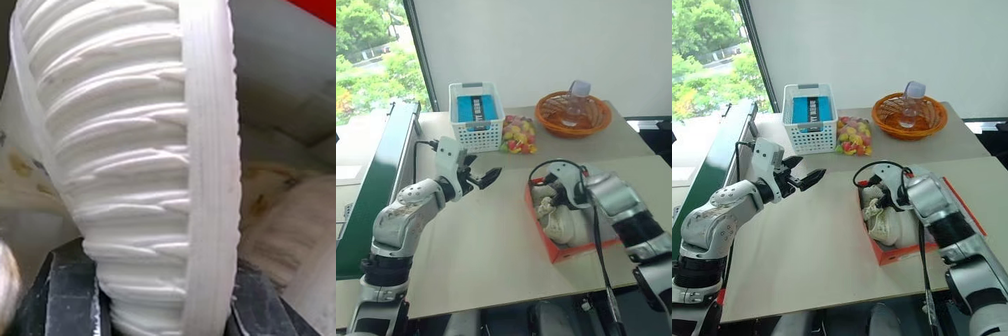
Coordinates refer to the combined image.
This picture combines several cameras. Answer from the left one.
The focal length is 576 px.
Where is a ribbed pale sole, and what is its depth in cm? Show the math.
Location: (140, 210)
Edge pixels: (64, 204), (240, 188)
Size in pixels = √((240 − 64)² + (204 − 188)²) = 177 px
Actual size ≈ 2.1 cm
Distance from the camera = focal length × actual size / size in pixels = 576 × 2.1 / 177 = 6.8 cm
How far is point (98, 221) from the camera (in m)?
0.067
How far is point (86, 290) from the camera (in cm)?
6.9
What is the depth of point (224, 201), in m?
0.063
